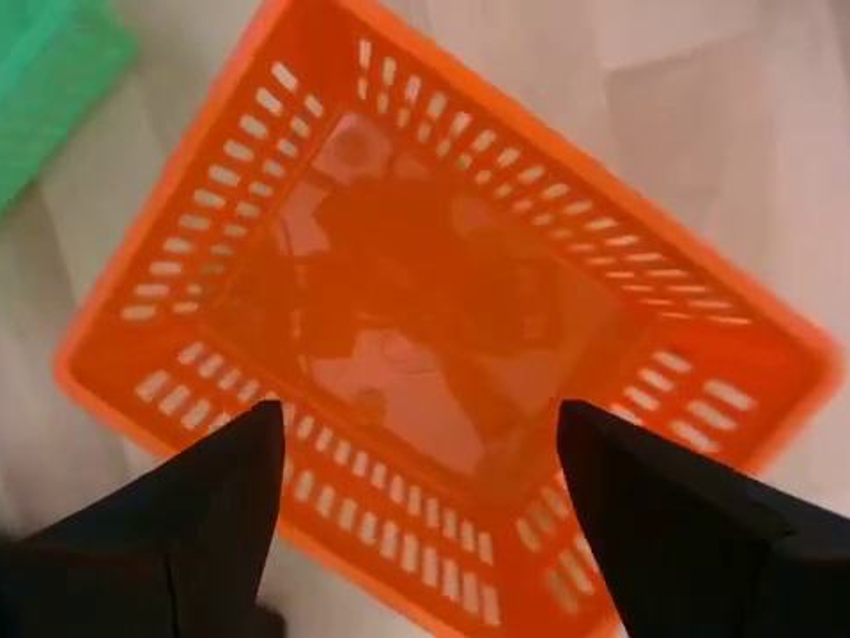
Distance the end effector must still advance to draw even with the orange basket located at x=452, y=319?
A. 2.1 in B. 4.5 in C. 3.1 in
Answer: C.
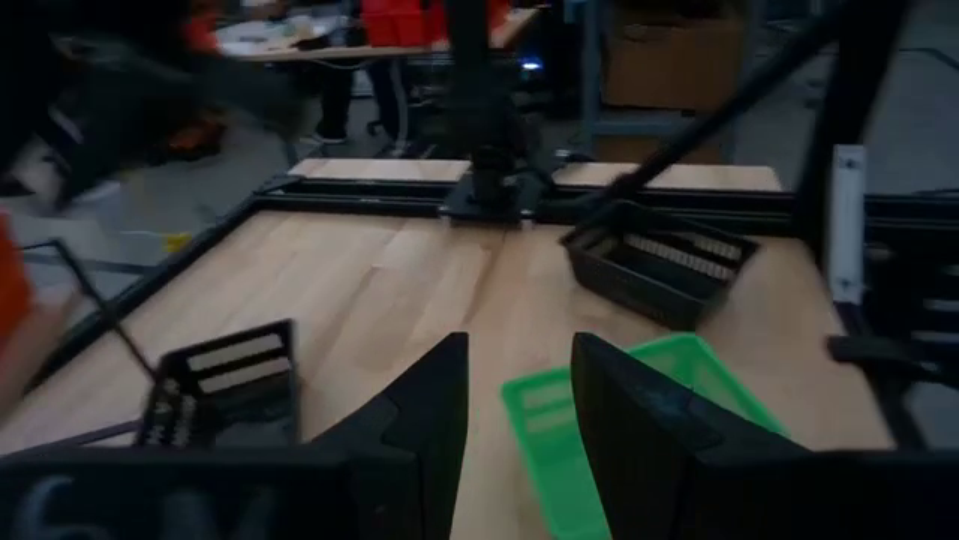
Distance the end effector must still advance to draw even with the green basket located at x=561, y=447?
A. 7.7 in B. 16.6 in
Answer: A.
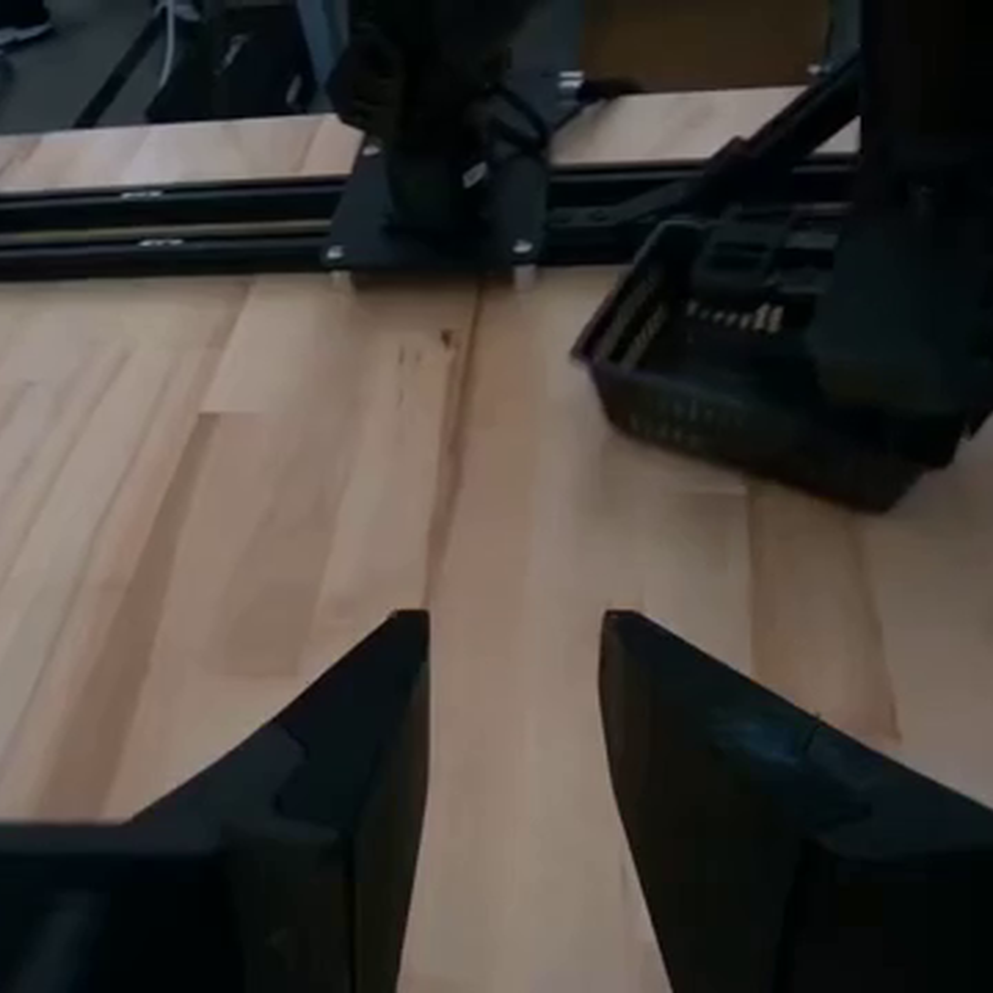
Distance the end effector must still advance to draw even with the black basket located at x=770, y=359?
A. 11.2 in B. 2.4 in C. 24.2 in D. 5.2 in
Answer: A.
